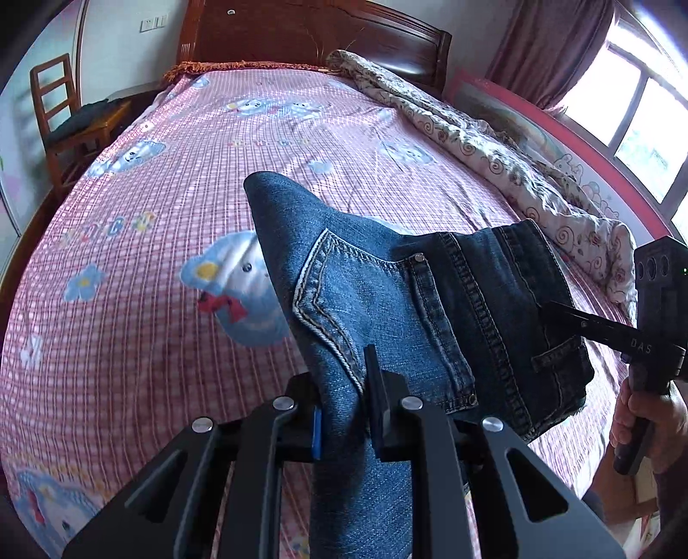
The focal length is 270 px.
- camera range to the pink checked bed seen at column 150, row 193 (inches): 12
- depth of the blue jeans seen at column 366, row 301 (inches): 6
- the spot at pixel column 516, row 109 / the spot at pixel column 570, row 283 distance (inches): 53
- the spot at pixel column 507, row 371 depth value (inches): 6
